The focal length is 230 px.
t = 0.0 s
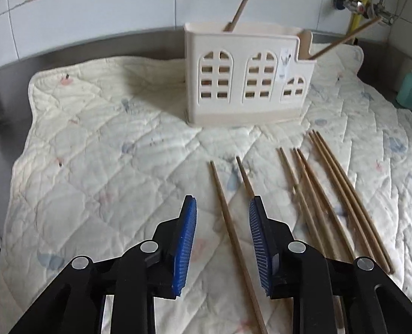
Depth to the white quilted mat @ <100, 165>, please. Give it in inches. 11 in
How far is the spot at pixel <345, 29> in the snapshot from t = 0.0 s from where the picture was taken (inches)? 17 in
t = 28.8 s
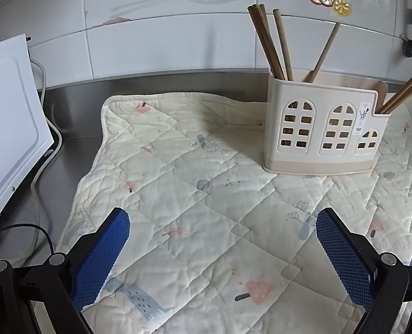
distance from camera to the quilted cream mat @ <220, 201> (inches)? 12 in
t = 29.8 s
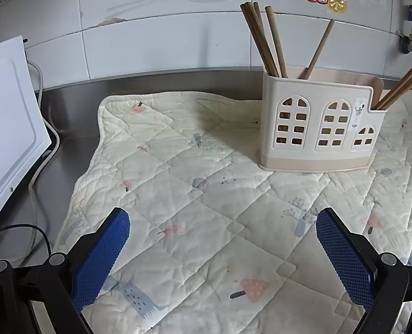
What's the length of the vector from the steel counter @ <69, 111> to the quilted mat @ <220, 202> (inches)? 15 in
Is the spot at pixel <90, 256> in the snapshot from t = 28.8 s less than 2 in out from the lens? no
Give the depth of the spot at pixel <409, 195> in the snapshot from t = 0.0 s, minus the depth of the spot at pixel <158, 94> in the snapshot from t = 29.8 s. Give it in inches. -7 in
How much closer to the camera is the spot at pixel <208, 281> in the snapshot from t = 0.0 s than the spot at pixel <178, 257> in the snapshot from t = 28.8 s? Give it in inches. 2 in
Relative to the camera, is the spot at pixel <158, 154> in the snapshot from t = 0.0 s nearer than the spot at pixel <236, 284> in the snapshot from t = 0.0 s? no
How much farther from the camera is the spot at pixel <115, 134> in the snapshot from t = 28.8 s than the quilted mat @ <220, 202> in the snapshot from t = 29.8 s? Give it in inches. 6 in
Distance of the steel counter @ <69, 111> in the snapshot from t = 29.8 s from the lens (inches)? 18 in
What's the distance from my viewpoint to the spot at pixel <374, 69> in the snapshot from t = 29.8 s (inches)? 15 in
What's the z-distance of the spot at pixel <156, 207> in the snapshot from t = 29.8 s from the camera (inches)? 11 in
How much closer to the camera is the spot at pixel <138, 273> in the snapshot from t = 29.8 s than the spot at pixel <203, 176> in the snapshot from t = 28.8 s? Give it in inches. 5 in
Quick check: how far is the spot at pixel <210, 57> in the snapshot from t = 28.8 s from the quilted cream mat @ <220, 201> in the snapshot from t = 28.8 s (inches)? 11 in
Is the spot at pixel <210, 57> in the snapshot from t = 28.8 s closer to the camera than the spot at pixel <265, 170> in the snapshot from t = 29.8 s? no
